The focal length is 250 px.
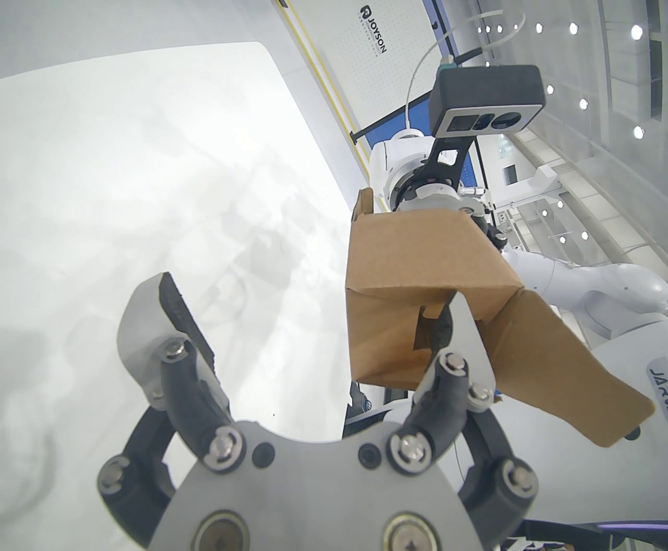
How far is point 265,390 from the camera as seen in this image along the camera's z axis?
313 millimetres

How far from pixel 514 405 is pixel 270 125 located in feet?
2.205

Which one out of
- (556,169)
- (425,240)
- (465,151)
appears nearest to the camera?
(425,240)

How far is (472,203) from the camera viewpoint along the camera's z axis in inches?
8.54

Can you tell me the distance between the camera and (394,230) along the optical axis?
156 mm

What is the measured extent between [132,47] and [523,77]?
4.495ft

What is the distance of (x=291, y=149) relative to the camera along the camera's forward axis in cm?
49.9

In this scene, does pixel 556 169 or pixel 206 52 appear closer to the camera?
pixel 206 52

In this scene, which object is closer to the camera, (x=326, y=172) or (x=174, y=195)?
(x=174, y=195)

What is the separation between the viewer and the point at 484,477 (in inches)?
2.48

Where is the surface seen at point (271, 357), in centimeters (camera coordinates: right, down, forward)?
(-6.4, 10.4, 33.4)

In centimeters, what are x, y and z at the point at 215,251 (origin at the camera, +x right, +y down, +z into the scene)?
(-12.3, -3.3, 29.4)

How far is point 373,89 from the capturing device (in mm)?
2458

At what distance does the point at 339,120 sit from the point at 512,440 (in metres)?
2.981

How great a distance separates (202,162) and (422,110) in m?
2.871

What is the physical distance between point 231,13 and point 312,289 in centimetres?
208.6

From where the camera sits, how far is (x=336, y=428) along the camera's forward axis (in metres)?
0.425

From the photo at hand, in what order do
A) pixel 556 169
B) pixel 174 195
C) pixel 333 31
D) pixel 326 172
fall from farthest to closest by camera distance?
1. pixel 556 169
2. pixel 333 31
3. pixel 326 172
4. pixel 174 195

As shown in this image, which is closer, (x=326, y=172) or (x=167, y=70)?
(x=167, y=70)

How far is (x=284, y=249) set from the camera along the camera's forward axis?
412mm

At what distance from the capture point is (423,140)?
0.308 m

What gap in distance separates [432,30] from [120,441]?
3.138 metres

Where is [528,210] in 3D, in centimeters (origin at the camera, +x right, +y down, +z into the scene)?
(440.6, -146.7, 503.1)
